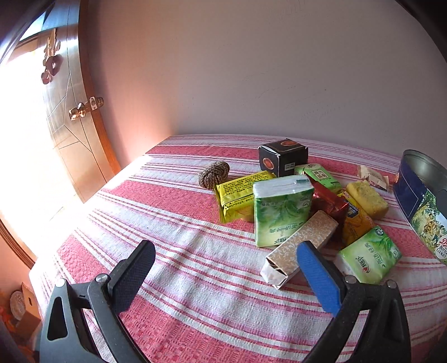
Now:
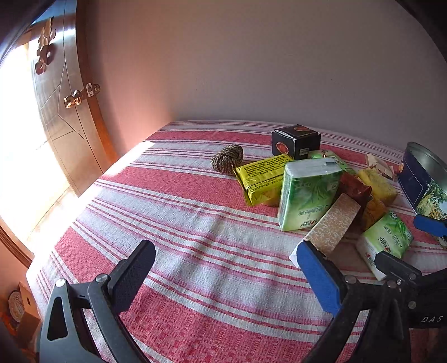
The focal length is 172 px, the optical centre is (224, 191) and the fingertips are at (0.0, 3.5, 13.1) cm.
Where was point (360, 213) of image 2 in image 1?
[337, 230]
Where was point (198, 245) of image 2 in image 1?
[177, 256]
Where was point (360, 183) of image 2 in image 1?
[341, 199]
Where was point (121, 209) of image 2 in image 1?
[116, 220]
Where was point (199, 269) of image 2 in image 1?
[176, 277]
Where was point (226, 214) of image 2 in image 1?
[206, 228]
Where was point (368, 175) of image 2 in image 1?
[357, 188]
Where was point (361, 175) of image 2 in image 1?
[349, 189]
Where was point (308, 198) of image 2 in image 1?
[278, 217]
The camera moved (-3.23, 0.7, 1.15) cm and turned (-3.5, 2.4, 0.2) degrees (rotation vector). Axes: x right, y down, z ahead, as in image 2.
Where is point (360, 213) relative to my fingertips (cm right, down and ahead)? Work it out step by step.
Same point in image 1: (337, 230)
Lens distortion: too large to triangulate
Estimated depth ≈ 15.1 cm
Right of the camera ≈ 15.6 cm
Down from the camera ≈ 2.4 cm
Offset = (right, down, depth) - fingertips = (15.6, 2.4, 15.1) - (0.0, 3.5, 13.1) = (15.6, -1.1, 2.0) cm
Would the fingertips close on that exact spot? no
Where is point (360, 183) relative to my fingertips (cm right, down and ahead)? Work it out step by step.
Same point in image 1: (341, 199)
Lens distortion: too large to triangulate
Estimated depth ≈ 13.6 cm
Right of the camera ≈ 14.1 cm
Down from the camera ≈ -0.9 cm
Offset = (right, down, depth) - fingertips = (14.1, -0.9, 13.6) - (0.0, 3.5, 13.1) = (14.1, -4.4, 0.5) cm
Would the fingertips close on that exact spot? no
